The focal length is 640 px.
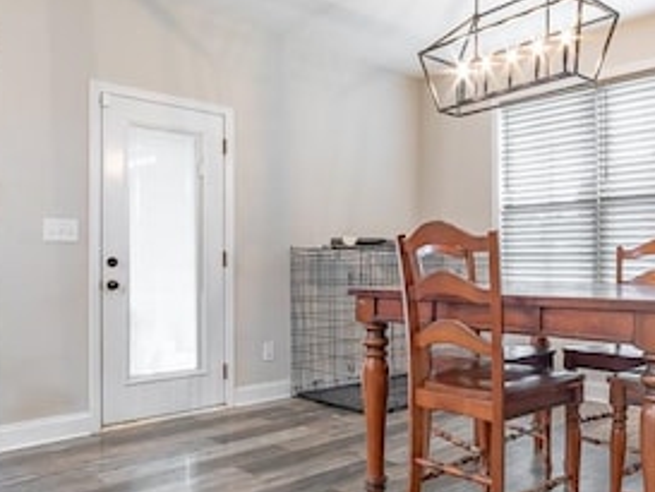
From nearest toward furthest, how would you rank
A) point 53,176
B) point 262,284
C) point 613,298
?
point 613,298 < point 53,176 < point 262,284

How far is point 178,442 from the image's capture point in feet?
11.5

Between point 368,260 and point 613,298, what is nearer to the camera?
point 613,298

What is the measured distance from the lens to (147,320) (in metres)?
4.12

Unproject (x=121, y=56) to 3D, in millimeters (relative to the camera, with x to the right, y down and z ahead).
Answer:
(-1144, -1099, 4025)

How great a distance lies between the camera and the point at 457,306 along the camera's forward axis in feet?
6.77

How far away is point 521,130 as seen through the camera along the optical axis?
4709mm

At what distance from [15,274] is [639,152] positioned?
3720 mm

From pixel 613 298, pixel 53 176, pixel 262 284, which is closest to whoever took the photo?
pixel 613 298

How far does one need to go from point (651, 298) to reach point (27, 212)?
3.22 metres

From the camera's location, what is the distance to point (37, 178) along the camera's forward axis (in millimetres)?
3767

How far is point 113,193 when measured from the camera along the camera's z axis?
4.00 metres

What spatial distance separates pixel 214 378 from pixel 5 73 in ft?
6.77

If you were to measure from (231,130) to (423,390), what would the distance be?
2.76 metres

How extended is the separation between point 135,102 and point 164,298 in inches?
46.8

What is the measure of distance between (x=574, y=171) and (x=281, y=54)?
2.23 metres

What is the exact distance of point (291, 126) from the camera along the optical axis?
469cm

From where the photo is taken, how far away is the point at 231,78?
442 centimetres

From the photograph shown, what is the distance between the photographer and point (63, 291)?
3.83 m

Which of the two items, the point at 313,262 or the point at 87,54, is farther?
the point at 313,262

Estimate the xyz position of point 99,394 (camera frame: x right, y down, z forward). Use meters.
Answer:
(-1.23, 0.84, 3.88)

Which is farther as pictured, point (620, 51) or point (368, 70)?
point (368, 70)

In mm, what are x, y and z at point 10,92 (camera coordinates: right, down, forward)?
(-1592, -797, 3715)
